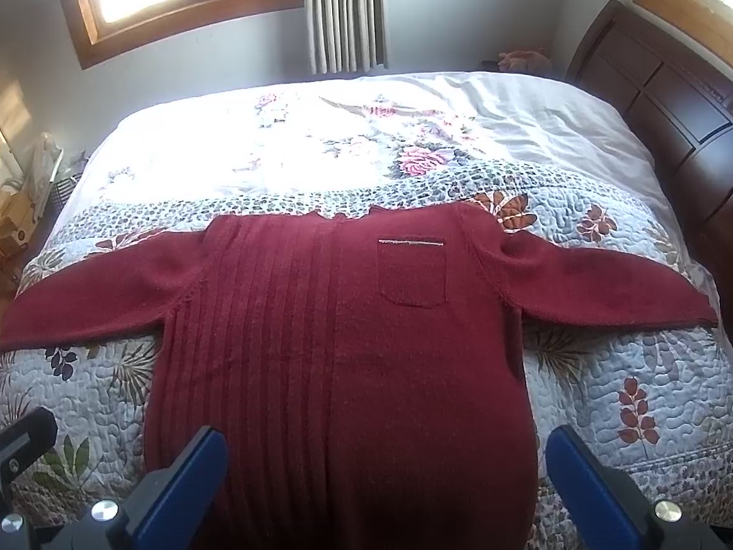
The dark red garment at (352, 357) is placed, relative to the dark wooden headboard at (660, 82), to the left in this shot.
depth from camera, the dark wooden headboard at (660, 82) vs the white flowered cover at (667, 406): farther
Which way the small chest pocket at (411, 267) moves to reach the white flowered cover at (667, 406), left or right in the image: right.
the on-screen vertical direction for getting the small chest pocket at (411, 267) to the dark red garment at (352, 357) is down
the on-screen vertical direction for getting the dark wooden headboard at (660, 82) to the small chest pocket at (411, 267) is down
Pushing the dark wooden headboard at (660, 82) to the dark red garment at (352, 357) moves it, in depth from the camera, closer
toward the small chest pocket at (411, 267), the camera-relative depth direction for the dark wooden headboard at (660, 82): closer
